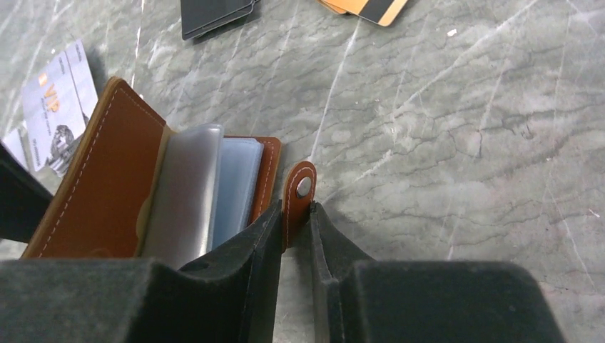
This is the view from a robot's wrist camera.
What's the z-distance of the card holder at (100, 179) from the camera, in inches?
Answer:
4.6
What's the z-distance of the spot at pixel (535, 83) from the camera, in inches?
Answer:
5.3
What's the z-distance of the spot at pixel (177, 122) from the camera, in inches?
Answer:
7.9
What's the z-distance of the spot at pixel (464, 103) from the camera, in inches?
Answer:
5.6
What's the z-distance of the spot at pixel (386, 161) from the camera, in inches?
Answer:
5.8
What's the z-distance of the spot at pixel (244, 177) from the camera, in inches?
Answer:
6.0
